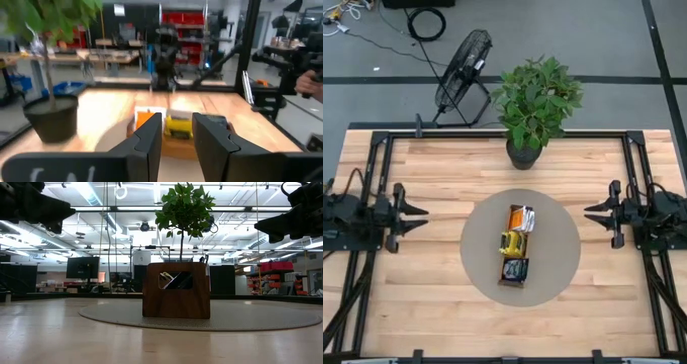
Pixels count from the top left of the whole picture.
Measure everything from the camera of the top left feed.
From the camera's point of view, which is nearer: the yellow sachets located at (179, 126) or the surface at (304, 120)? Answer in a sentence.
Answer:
When the yellow sachets located at (179, 126) and the surface at (304, 120) are compared by distance to the camera, the closer is the yellow sachets located at (179, 126).
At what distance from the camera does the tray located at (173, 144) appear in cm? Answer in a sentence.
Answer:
In camera coordinates, the tray located at (173, 144) has a depth of 35.7 cm.
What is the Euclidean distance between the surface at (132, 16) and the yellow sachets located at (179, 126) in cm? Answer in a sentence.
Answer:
The segment joining the surface at (132, 16) and the yellow sachets located at (179, 126) has a length of 448.5 cm.
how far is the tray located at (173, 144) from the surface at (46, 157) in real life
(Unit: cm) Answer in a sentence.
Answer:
The tray located at (173, 144) lies at a distance from the surface at (46, 157) of about 34.1 cm.
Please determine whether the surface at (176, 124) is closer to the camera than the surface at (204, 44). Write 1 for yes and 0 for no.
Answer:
1
